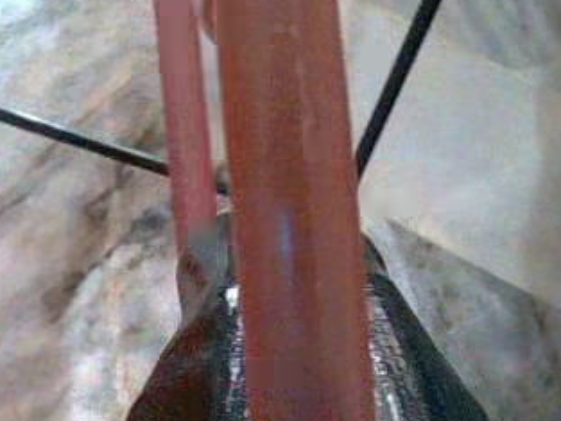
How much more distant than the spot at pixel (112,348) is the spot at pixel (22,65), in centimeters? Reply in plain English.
I'd say 12.2 cm.
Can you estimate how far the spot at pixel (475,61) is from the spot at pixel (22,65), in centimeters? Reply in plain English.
About 60.5 cm, straight-line.
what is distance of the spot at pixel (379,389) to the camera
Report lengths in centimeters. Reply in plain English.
6.4 cm.
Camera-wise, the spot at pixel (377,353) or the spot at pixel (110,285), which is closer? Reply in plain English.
It's the spot at pixel (377,353).
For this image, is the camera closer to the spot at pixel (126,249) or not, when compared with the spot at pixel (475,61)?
yes
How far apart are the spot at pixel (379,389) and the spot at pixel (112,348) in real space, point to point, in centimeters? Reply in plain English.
It comes to 74.5 cm.
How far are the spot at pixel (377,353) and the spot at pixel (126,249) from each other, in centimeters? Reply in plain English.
77.6 cm
